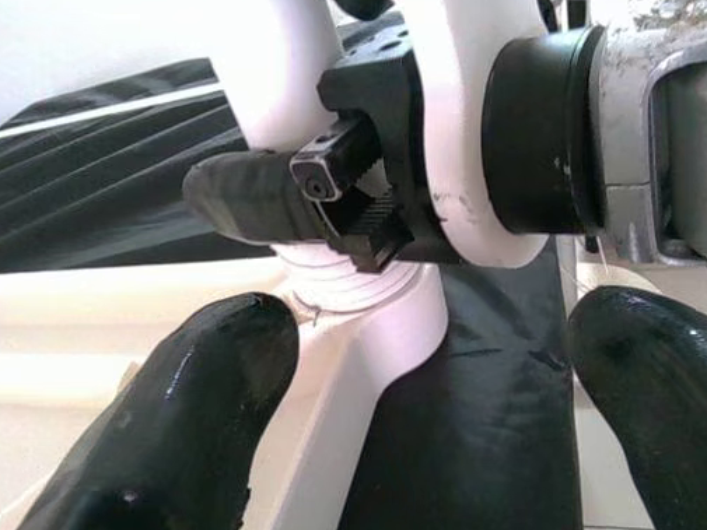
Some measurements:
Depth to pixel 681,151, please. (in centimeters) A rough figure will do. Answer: 10
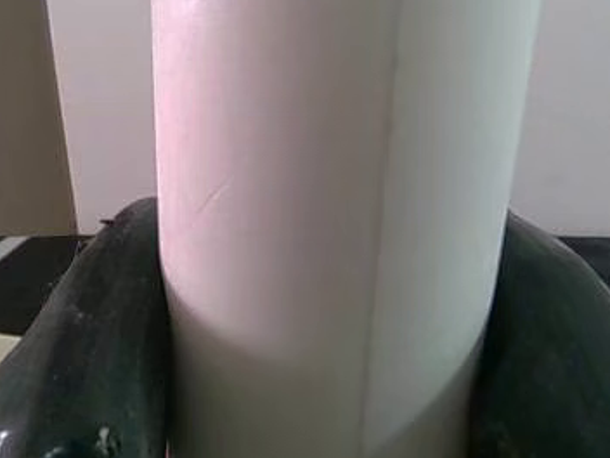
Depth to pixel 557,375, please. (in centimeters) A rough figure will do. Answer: 6
